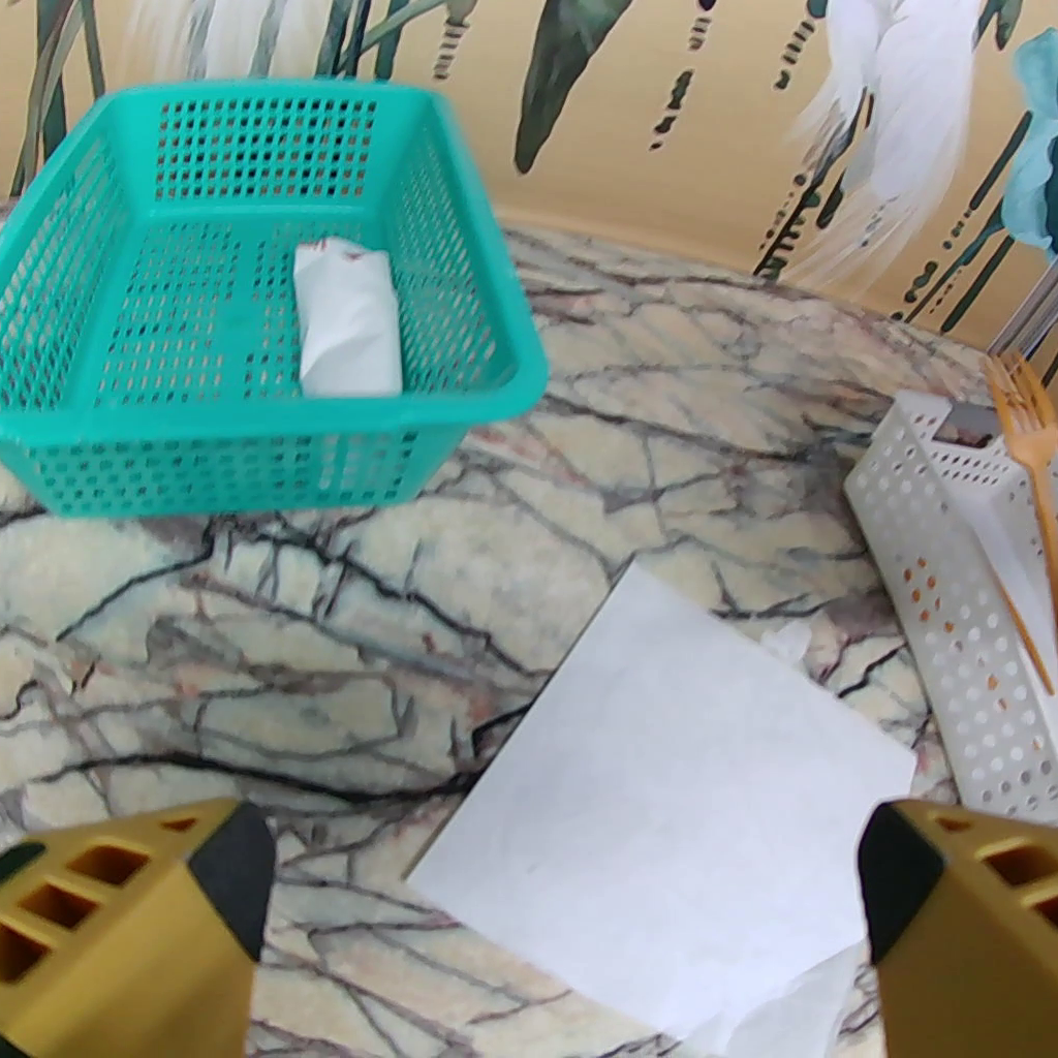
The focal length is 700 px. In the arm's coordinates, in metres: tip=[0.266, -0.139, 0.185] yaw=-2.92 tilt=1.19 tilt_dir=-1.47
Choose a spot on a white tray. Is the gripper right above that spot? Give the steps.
White tray: at (947, 520)
Where the gripper would land: (409, 919)
Gap right in the image ~ 0.270 m
Gap up in the image ~ 0.187 m
Image right, in the arm's axes = (cos(yaw), sin(yaw)) = (cos(-2.92), sin(-2.92)) = (-0.976, -0.220)
Image up, in the arm's axes = (-sin(yaw), cos(yaw)) = (0.220, -0.976)
Move = gap right * image right + gap up * image up = 0.270 * (-0.976, -0.220) + 0.187 * (0.220, -0.976) = (-0.222, -0.242) m
Goal = tip + move = (0.266, -0.139) + (-0.222, -0.242) = (0.044, -0.381) m
Distance to move = sqrt((-0.222)**2 + (-0.242)**2) = 0.328 m
Lined up (within 0.02 m)? 0.328 >= 0.02, so no
